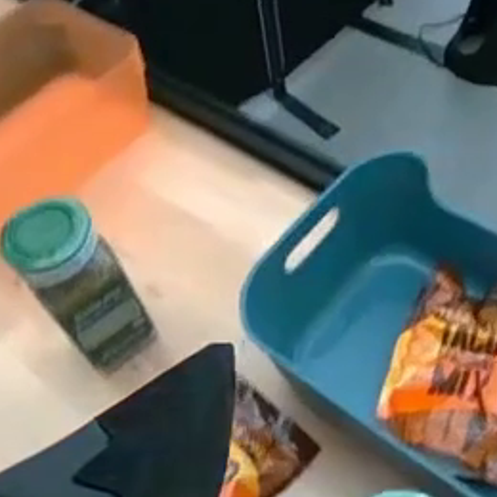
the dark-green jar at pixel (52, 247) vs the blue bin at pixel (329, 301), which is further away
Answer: The blue bin.
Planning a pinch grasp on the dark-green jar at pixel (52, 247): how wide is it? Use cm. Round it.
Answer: About 4 centimetres.
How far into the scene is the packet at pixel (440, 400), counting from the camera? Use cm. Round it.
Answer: About 32 centimetres.
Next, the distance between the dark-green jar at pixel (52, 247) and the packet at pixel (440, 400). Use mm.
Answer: About 208 millimetres.
